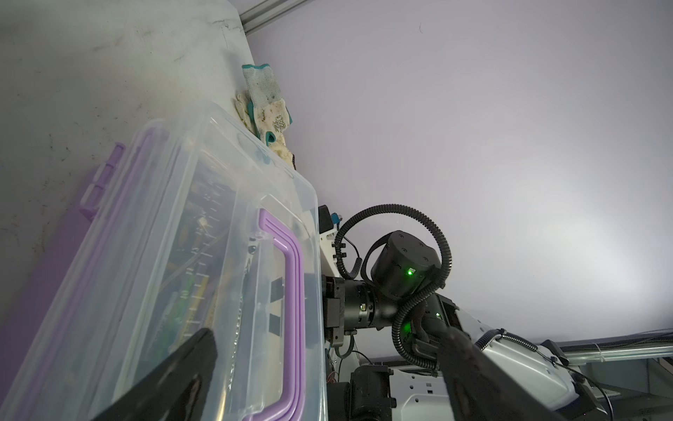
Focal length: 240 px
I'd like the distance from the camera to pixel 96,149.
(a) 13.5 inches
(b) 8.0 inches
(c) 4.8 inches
b
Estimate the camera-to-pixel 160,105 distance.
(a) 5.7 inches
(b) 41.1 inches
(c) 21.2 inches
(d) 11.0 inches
d
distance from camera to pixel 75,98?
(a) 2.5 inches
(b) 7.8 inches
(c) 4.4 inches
b
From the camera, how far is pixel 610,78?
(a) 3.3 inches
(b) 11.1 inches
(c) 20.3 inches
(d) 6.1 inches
c
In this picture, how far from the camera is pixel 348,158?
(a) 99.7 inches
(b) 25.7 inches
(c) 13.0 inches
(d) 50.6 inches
b
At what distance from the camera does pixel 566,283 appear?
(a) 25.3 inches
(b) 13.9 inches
a
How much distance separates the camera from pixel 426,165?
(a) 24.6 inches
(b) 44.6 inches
a
